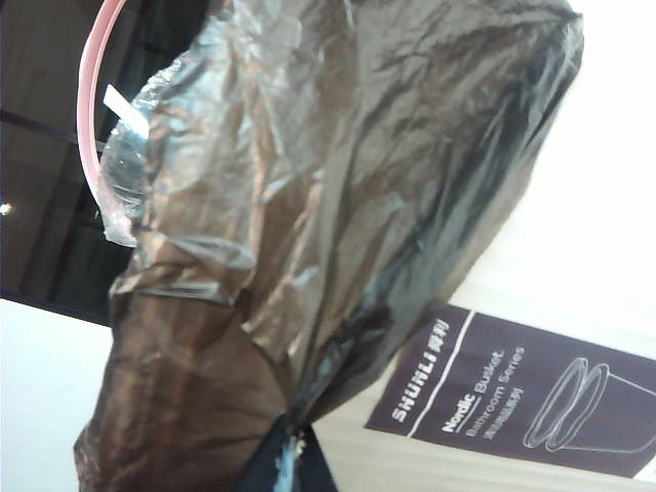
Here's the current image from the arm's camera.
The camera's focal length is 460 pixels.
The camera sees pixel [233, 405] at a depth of 9.3 cm.
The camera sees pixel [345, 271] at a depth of 9.8 cm.
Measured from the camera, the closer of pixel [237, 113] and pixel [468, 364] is pixel [237, 113].
